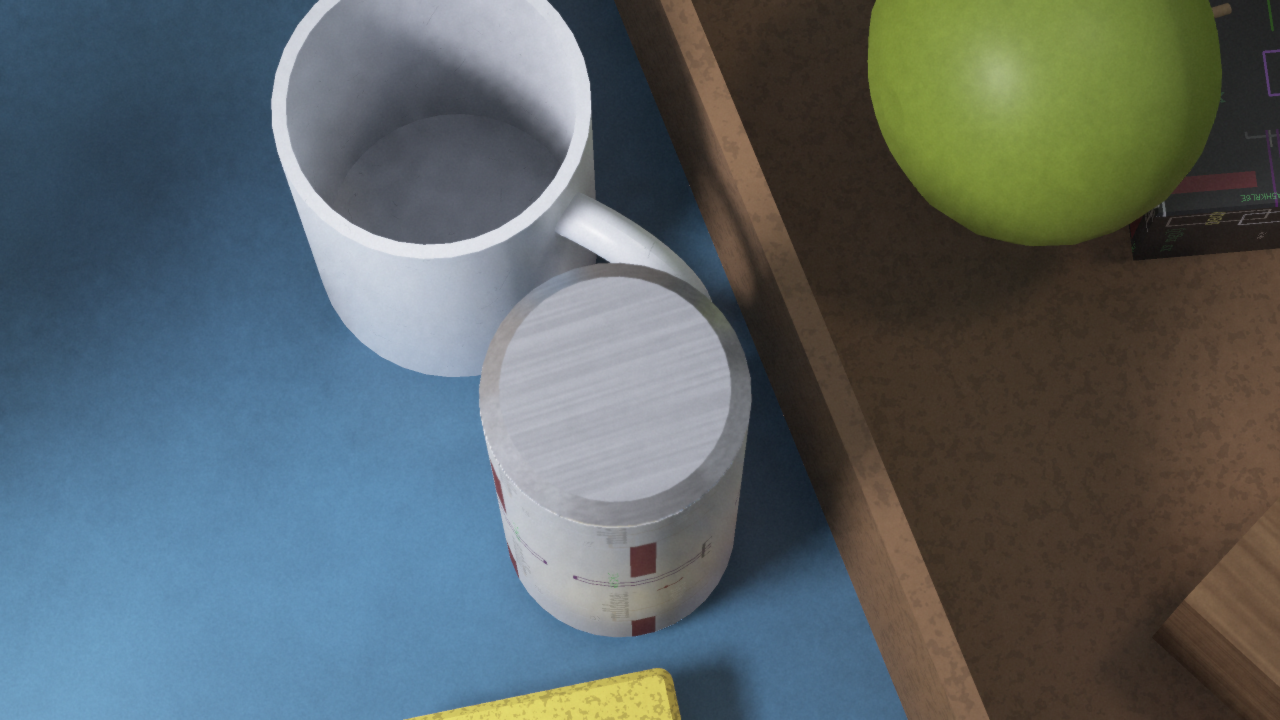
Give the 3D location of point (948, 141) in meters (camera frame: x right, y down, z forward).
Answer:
(0.065, -0.046, 0.711)

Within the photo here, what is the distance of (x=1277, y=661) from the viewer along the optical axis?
72.0 centimetres

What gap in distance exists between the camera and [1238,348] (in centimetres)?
78.7

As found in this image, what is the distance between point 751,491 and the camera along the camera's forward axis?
2.564ft

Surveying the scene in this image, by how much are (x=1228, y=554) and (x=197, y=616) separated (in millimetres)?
235

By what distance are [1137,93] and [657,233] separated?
141mm

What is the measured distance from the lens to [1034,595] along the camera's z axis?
2.533 feet

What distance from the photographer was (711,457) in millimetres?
647

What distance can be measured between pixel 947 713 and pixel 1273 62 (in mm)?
175

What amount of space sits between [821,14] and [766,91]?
0.078 feet

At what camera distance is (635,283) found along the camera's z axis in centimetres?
65.5

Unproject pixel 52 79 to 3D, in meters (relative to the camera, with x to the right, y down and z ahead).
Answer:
(-0.141, -0.067, 0.807)

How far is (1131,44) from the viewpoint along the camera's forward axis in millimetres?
699

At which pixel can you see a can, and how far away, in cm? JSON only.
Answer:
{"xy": [617, 445], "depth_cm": 64.7}

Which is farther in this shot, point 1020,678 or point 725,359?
point 1020,678

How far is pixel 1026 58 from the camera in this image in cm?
69.7

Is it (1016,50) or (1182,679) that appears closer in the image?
(1016,50)

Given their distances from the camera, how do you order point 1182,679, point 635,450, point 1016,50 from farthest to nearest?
point 1182,679 → point 1016,50 → point 635,450
